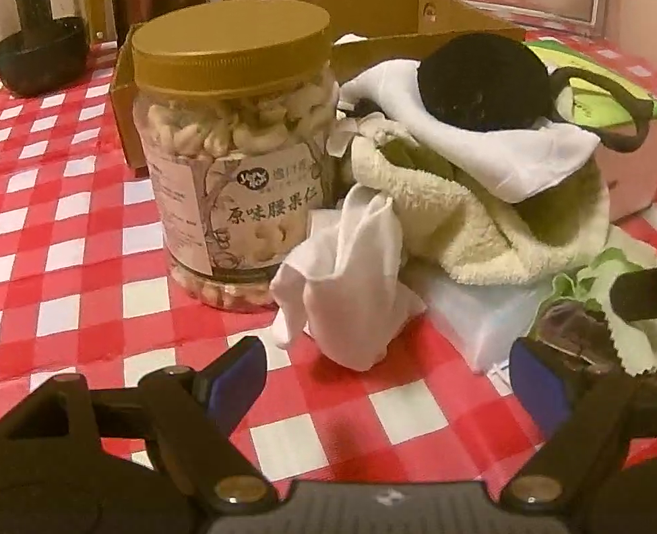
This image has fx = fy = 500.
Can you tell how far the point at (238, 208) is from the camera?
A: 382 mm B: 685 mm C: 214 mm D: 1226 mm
C
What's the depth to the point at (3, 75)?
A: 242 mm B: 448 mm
B
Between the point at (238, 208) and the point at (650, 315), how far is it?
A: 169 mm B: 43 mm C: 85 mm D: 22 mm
A
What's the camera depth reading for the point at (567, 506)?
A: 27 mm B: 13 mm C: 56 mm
C
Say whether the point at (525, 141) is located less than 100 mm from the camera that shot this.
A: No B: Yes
A
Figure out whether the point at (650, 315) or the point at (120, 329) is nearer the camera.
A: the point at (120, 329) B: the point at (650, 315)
B
